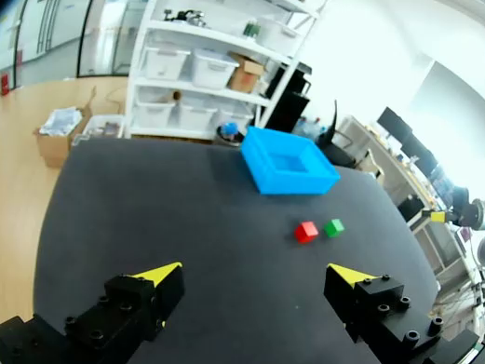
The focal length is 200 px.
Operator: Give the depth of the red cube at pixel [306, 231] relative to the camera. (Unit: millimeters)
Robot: The distance from the camera to the red cube at pixel [306, 231] is 352 millimetres.
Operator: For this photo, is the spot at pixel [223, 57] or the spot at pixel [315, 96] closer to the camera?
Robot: Weighing the spot at pixel [223, 57] against the spot at pixel [315, 96] for camera distance, the nearer is the spot at pixel [223, 57].
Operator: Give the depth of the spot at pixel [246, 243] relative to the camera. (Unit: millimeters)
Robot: Relative to the camera, the spot at pixel [246, 243] sits at a depth of 319 millimetres.
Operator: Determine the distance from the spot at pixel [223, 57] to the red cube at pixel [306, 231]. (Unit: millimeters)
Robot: The red cube at pixel [306, 231] lies at a distance from the spot at pixel [223, 57] of about 1362 millimetres.
